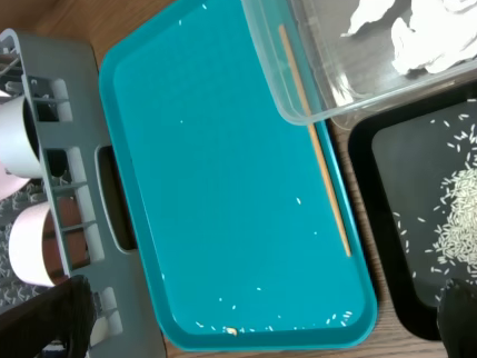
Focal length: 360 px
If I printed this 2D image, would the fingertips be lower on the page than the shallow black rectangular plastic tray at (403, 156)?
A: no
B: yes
B
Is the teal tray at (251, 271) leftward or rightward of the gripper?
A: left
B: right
A
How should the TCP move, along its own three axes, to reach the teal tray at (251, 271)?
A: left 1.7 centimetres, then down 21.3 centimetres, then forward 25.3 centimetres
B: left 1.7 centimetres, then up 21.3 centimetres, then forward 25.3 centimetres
A
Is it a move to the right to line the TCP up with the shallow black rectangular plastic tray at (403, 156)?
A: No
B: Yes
B
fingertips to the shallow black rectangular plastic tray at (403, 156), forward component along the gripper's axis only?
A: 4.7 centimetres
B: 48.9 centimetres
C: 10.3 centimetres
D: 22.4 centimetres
D
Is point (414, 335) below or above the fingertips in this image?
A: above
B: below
B
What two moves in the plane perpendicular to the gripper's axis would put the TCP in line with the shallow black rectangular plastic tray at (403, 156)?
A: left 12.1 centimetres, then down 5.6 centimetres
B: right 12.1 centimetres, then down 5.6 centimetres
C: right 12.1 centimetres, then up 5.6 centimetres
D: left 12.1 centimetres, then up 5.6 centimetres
B
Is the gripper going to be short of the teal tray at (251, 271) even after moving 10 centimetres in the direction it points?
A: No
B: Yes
B
